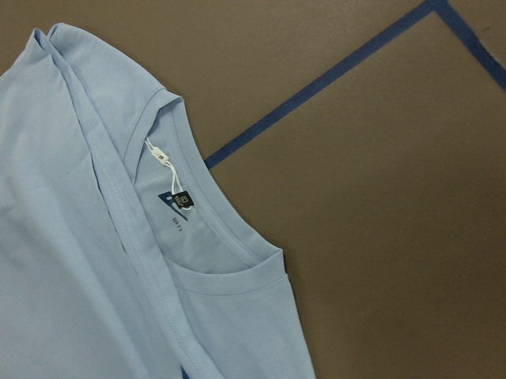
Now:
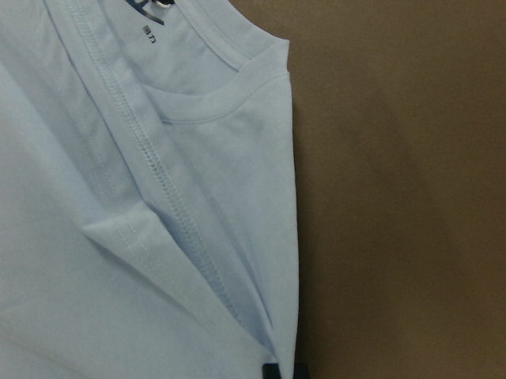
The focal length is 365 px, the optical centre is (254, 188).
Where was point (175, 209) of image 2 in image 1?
out of view
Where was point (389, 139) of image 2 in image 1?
[391, 353]
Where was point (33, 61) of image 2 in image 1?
[125, 263]
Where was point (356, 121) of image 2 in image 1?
[363, 334]
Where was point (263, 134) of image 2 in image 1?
[288, 341]
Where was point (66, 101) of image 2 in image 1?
[147, 296]
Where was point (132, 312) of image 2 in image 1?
out of view
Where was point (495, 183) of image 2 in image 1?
out of view
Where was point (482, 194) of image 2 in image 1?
out of view
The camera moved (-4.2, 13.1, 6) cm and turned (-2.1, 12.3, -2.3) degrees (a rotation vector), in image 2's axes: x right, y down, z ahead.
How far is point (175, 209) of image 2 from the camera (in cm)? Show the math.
Same point in image 1: out of view, so can't triangulate
Depth ≈ 20.3 cm
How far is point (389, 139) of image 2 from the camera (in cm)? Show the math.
Same point in image 1: (391, 353)
Lens distortion: small
With the camera's turn undone = (391, 353) rotated by (2.1, -12.3, 2.3) degrees = (300, 333)
Parallax in y = 333 - 139 = 194 px
Pixels from centre = 333 - 188 = 145 px
Depth = (focal length * move down - pixels from centre * move ahead) / parallax = (365 * 13.1 - 145 * 6) / 194 = (4781.5 - 870) / 194 = 3911.5 / 194 = 20.2 cm
